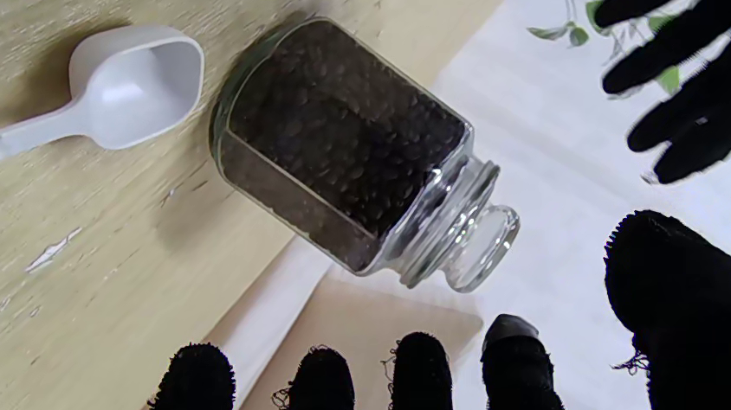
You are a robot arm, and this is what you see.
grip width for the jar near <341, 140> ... 11.1 cm
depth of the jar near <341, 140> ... 24.5 cm
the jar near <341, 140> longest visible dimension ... 18.3 cm
